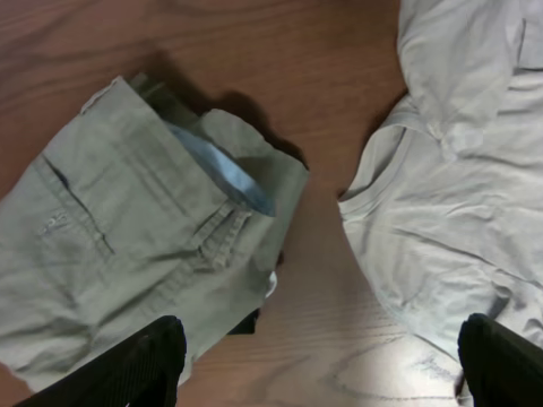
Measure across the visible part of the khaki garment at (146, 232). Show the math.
True size: about 28.6 cm
Opposite edges: (26, 380), (239, 120)
Apparent size = sqrt((239 - 26)^2 + (380 - 120)^2) = 336 px
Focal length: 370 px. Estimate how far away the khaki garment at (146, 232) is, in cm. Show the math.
Depth = focal length * true size / apparent size = 370 * 28.6 / 336 = 31.5 cm
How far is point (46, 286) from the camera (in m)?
0.312
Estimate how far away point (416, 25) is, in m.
0.378
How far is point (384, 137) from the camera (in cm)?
39.2
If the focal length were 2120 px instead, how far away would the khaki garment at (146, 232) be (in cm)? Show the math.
Depth = focal length * true size / apparent size = 2120 * 28.6 / 336 = 180.5 cm
